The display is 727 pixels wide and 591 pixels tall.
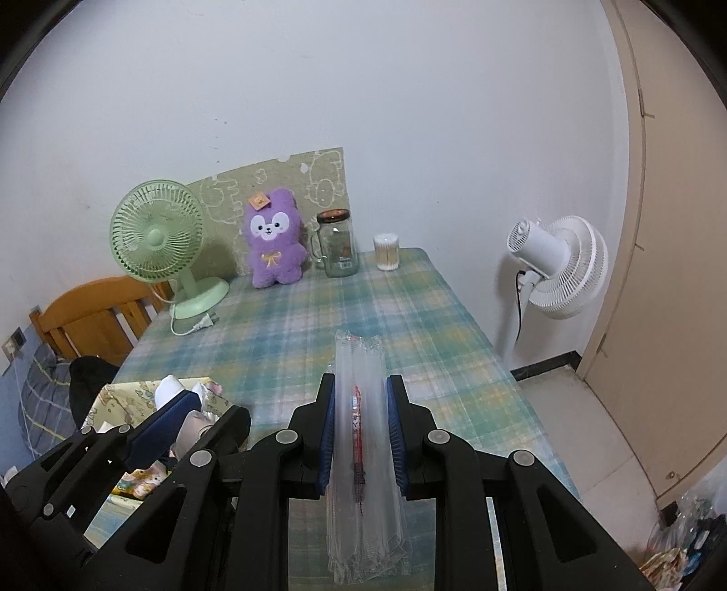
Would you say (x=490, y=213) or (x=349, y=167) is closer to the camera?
(x=349, y=167)

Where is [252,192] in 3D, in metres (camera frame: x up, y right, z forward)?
(0.294, -0.265, 0.598)

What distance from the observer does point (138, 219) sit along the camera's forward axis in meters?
0.389

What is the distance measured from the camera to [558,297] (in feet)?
1.852

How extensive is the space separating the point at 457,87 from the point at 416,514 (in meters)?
0.822

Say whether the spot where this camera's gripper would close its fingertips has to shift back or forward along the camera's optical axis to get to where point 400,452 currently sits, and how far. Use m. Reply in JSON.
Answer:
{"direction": "back", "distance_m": 0.053}

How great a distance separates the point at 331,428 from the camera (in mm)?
89

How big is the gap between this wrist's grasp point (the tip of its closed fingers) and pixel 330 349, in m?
0.298

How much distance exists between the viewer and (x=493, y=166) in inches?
24.27

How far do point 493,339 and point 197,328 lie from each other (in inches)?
37.16

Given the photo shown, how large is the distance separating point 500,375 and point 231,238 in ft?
2.199

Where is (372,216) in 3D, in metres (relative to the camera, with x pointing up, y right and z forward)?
(0.243, 0.027, 0.673)

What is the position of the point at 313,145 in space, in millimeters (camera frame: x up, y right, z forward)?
(389, -110, 557)

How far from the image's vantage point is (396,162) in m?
0.601

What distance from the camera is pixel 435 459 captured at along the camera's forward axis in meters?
0.073

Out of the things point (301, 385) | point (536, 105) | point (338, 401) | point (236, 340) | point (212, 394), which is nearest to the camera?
point (338, 401)

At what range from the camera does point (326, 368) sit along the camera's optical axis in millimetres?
390

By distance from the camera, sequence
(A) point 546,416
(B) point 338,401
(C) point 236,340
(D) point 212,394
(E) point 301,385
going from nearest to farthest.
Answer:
(B) point 338,401 < (D) point 212,394 < (E) point 301,385 < (C) point 236,340 < (A) point 546,416

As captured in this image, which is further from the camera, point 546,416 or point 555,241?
point 546,416

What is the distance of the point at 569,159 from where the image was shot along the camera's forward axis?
59.6cm

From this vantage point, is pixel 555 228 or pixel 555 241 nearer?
pixel 555 241

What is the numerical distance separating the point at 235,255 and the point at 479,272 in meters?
0.703

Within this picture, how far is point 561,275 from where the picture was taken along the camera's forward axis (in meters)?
0.563

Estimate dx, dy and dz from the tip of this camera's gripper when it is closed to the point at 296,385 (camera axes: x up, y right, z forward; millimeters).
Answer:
(-62, -90, 239)

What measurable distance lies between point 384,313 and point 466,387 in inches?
8.03

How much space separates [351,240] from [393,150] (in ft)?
0.825

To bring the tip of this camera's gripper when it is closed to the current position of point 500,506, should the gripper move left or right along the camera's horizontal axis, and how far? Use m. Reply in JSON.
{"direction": "right", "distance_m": 0.040}
